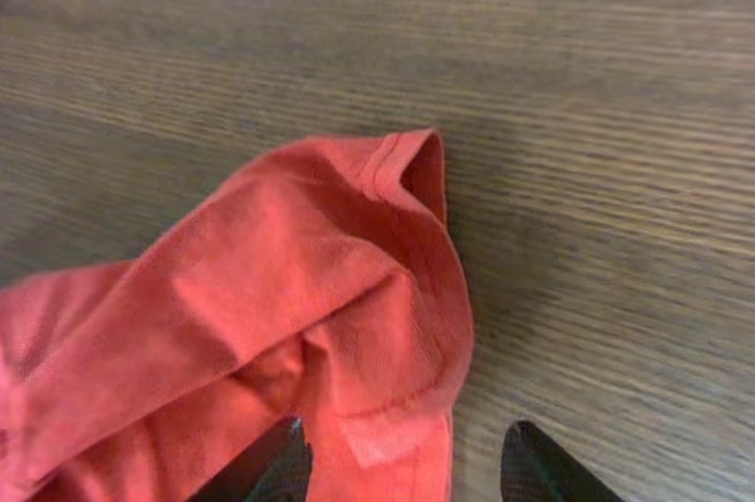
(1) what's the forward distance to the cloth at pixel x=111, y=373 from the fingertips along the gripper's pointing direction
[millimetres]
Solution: About 33mm along the axis.
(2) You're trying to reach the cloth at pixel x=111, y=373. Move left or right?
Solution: The cloth at pixel x=111, y=373? left.
